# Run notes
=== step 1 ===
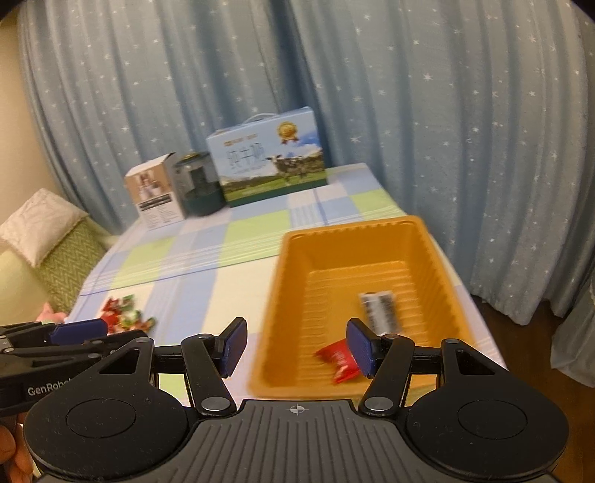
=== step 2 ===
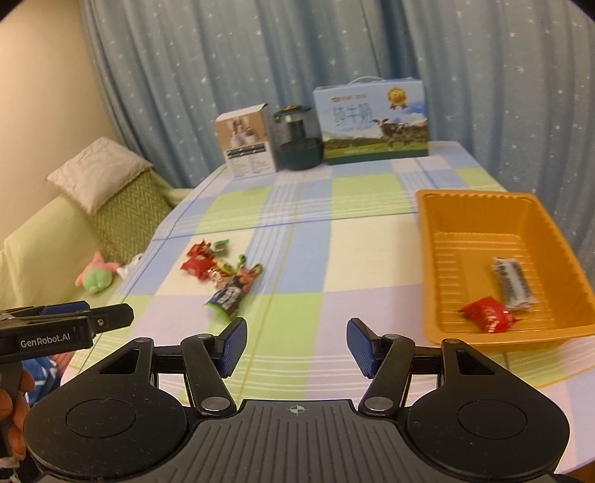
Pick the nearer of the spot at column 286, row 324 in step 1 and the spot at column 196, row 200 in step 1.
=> The spot at column 286, row 324 in step 1.
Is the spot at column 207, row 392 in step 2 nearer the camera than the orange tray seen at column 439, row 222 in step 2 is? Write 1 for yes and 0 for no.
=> 1
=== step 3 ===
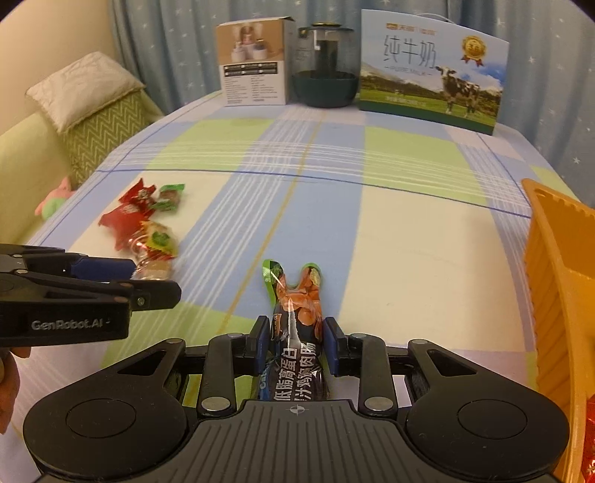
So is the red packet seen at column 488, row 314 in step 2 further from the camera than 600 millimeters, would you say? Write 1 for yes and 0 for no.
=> 0
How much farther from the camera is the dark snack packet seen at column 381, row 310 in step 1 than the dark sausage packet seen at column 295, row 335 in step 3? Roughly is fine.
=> 197 millimeters.
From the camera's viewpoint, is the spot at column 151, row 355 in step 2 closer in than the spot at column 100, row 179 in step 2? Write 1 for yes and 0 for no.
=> 1
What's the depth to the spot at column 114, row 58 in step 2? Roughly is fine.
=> 1007 millimeters.
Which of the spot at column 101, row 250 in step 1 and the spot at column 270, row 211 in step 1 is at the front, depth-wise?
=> The spot at column 270, row 211 in step 1.
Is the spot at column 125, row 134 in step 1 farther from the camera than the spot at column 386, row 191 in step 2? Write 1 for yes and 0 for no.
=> 1
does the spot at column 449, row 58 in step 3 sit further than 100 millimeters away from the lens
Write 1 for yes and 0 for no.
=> 1
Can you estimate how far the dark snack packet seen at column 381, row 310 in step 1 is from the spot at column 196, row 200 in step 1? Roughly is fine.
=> 584 millimeters.
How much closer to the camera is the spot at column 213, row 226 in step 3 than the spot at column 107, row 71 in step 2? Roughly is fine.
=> 814 millimeters.
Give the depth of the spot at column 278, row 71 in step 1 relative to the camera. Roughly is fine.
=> 694 millimeters.
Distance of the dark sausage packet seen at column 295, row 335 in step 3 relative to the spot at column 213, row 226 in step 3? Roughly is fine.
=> 155 millimeters.
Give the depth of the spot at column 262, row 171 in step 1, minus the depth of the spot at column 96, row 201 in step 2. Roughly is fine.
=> -323 millimeters.
